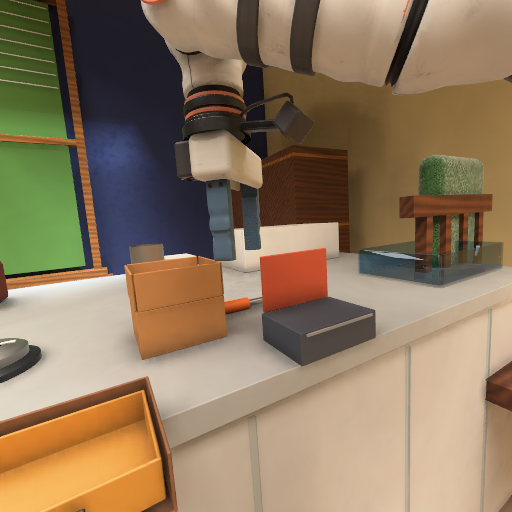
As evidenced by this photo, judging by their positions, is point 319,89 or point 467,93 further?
point 319,89

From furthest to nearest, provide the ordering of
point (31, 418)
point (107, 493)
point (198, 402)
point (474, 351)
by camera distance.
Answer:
point (474, 351)
point (198, 402)
point (31, 418)
point (107, 493)

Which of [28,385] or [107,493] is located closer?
[107,493]

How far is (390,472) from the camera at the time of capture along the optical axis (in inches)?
22.04

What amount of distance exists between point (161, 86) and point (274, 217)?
179.4 centimetres

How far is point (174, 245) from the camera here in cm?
279.5

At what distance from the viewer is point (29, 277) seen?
7.119 feet

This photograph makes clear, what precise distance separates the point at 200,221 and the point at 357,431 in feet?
8.61

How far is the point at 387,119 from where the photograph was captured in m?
1.89

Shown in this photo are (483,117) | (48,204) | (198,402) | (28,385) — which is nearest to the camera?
(198,402)

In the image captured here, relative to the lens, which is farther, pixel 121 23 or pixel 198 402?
pixel 121 23

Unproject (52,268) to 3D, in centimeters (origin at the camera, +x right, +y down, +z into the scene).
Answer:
(-167.7, 10.3, 224.3)

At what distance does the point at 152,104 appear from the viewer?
259.4cm

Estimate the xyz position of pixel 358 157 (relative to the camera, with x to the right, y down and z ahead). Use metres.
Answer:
(0.803, -0.771, 2.132)

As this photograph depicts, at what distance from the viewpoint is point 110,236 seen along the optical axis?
2.51m

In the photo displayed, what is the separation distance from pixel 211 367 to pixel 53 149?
2.58 meters

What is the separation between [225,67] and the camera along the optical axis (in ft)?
0.83

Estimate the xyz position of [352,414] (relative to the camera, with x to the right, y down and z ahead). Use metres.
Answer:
(0.173, 0.284, 0.488)

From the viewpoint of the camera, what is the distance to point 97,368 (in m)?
0.42

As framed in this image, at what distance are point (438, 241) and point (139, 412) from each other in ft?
3.52

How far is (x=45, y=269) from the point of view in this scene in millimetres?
2221

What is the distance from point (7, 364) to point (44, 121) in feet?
8.13

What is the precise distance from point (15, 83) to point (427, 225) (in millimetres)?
2897
